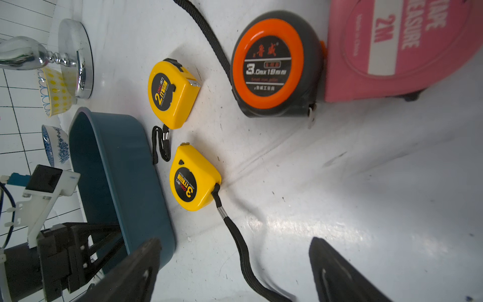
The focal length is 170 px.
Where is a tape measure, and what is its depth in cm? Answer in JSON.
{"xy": [277, 58], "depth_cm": 9.4}
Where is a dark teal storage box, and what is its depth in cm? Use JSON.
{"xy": [119, 187], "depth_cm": 20.5}
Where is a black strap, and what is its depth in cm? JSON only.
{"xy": [165, 149], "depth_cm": 22.2}
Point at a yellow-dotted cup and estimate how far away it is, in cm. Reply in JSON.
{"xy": [61, 100], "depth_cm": 40.5}
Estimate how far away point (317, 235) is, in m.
0.131
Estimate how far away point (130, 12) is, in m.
0.237
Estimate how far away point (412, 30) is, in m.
0.074
